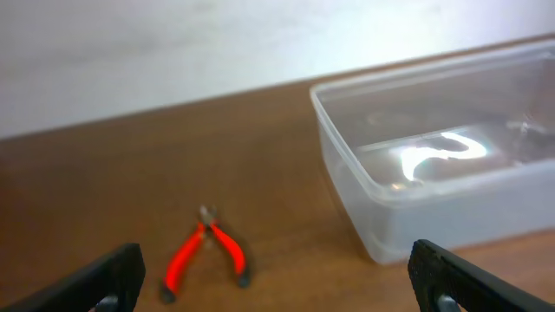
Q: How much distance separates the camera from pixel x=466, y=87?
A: It's roughly 34.4 cm from the lens.
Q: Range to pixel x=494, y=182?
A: It's about 17.7 cm away.
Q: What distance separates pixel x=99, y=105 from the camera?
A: 56.7 cm, roughly.
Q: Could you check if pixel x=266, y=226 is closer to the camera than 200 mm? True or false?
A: False
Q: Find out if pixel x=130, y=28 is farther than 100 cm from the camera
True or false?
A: False
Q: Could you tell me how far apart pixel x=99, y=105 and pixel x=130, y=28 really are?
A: Around 17.4 cm.
